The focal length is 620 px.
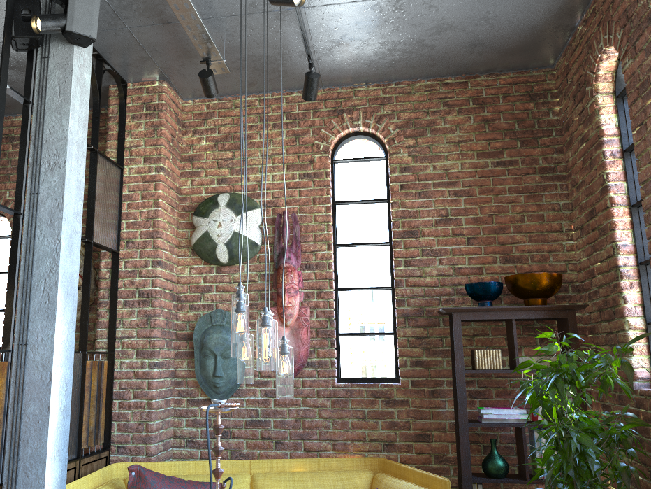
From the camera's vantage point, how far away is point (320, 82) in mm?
4435

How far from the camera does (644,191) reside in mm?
3023

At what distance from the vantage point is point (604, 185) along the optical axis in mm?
3555

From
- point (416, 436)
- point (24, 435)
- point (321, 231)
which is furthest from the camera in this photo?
point (321, 231)

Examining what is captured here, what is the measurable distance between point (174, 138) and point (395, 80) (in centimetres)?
165

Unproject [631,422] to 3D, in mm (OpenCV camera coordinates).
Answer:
(1316, 767, 2827)

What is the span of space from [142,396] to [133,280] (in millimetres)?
751

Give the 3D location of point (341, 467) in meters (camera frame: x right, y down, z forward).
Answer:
(0.10, 1.40, 3.95)

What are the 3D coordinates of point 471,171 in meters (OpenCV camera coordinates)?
(0.98, -0.50, 4.29)

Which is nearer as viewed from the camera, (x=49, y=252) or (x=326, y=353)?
(x=49, y=252)

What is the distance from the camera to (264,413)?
413 centimetres

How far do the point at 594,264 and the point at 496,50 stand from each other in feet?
4.86

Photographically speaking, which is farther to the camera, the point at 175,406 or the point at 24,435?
the point at 175,406

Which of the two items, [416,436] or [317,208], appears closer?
[416,436]

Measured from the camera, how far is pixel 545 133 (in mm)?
4286

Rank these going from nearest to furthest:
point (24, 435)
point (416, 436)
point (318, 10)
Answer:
point (24, 435), point (318, 10), point (416, 436)

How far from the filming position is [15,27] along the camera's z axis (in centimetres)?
293

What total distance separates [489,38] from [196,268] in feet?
8.09

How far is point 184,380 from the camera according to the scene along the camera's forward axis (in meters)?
4.22

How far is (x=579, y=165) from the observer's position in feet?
12.9

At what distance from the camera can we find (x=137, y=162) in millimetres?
4155

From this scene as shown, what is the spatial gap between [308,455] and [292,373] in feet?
5.30

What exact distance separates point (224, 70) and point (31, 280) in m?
2.03
